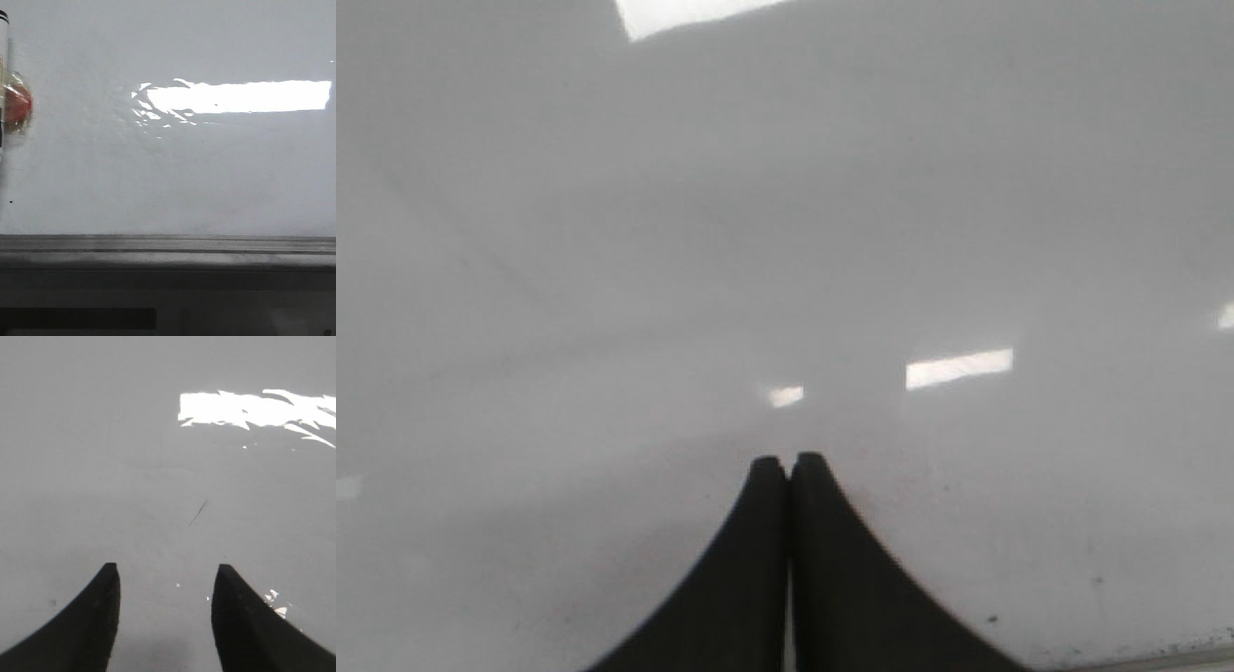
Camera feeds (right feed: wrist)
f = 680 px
[request] Looking at this photo, what's the depth of the board near (757, 212)? Use cm. Answer in JSON.
[reply] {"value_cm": 15.7}
[request] If I'm looking through this camera, how far away is the spot at (912, 349)? Use cm. Answer in JSON.
[reply] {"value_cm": 15.4}
[request] Measure the board near (757, 212) to the spot at (521, 467), straight line. Use cm. Answer in JSON.
[reply] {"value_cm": 8.2}
[request] The spot at (652, 316) and the spot at (912, 349): distance? Use cm. Answer in JSON.
[reply] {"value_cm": 6.0}
[request] What's the camera's distance to the spot at (1012, 252)? Use cm. Answer in JSON.
[reply] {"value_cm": 15.3}
[request] How far from the camera would you say the spot at (899, 500) is? Use cm. Answer in JSON.
[reply] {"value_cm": 15.5}
[request] What's the depth of the spot at (877, 85) in this frame? Use cm. Answer in JSON.
[reply] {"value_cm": 15.7}
[request] camera to the spot at (521, 467) distance pls
Use cm. Answer in JSON.
[reply] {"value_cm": 16.2}
